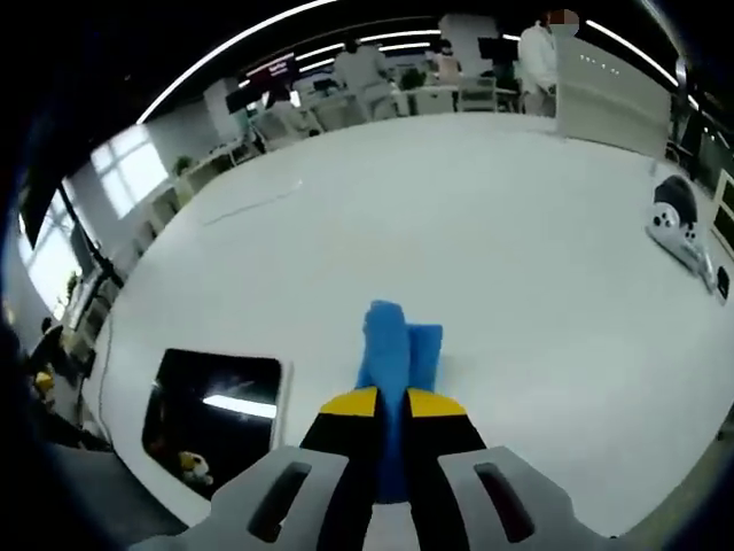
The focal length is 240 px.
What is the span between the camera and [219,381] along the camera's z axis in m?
0.19

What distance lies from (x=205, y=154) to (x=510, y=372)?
6336 millimetres

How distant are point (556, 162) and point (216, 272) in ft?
2.31

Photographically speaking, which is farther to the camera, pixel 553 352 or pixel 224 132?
pixel 224 132

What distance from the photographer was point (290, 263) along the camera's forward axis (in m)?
0.30

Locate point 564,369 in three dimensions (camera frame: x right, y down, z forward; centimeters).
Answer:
(14.5, 6.9, 14.1)

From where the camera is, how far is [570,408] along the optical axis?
0.12 metres

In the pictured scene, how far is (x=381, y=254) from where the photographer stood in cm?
27.2

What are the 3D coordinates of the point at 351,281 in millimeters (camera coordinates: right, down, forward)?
(-30, 0, 251)

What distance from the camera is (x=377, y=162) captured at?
488 millimetres

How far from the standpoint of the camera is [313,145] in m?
0.78

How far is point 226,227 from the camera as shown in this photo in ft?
1.47

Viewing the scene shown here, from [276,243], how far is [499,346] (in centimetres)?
32.0

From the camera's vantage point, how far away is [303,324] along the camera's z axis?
0.23m

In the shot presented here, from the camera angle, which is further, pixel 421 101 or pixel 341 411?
pixel 421 101

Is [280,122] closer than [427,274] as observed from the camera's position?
No

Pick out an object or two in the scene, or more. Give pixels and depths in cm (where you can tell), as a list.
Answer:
- mirror [215,400]
- blue cloth [401,344]: 11.3 cm

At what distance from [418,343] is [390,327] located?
16mm
